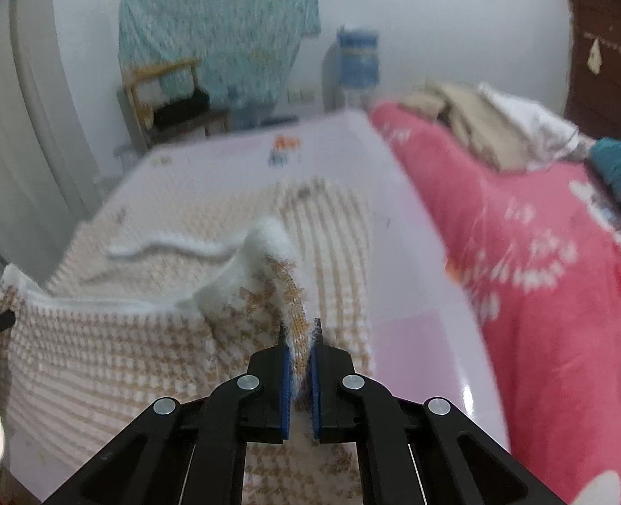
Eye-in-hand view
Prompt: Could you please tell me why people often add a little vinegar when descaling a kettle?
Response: Vinegar is mildly acidic, so it dissolves the chalky limescale left behind by hard water.

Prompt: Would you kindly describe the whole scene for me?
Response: A black gripper is pinching a checked, towel-like cloth that lies on a pale table. To the right is a surface covered with patterned bedding with some cloths piled on it, and a chair and a water bottle stand towards the back wall.

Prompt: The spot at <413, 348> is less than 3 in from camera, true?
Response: no

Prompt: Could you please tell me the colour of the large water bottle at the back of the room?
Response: The large water bottle is blue.

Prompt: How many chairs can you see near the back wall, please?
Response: Just one chair.

